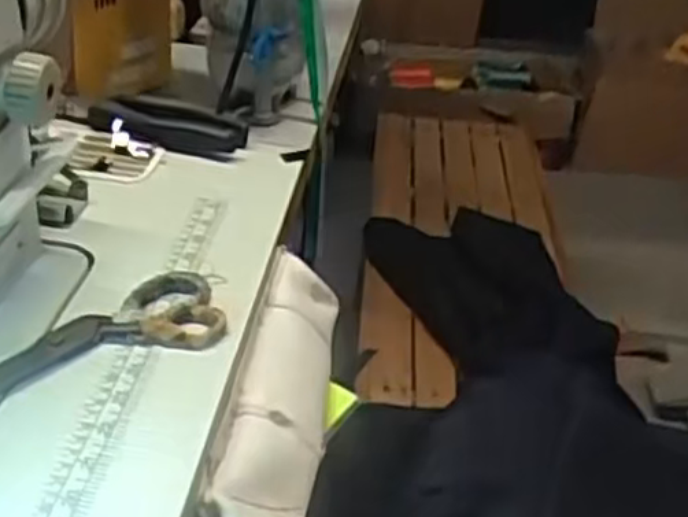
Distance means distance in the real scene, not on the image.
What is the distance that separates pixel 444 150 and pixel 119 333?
1.167 m

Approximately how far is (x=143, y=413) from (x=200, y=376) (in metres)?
0.044

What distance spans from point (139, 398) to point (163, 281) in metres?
0.104

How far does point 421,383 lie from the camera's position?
1.086 metres

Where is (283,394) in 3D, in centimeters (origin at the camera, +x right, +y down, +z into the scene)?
(-3.6, 8.0, 54.6)

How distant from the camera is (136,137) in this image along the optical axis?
756 millimetres

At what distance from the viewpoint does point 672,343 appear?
1.865 meters

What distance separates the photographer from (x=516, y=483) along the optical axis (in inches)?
25.72

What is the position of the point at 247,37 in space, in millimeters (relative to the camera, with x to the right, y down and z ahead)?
(-91, -209, 869)

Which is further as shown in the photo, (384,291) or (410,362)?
(384,291)

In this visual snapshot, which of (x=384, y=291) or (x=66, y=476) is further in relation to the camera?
(x=384, y=291)

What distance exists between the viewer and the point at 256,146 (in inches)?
30.98

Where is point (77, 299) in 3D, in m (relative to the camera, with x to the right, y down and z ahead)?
(-0.168, 0.026, 0.578)

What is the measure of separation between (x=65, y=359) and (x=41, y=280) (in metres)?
0.082

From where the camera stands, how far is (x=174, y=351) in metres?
0.539

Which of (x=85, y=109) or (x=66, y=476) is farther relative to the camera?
(x=85, y=109)

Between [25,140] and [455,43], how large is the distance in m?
2.243

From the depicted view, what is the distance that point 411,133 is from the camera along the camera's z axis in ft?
5.663

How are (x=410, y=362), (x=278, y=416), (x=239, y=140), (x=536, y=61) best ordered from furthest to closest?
(x=536, y=61) > (x=410, y=362) > (x=239, y=140) > (x=278, y=416)

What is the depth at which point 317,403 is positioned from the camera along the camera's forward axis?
565mm

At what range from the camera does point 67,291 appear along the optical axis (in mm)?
593

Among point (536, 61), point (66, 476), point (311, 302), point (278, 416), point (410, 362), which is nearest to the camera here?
point (66, 476)

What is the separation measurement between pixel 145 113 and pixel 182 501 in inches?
17.12
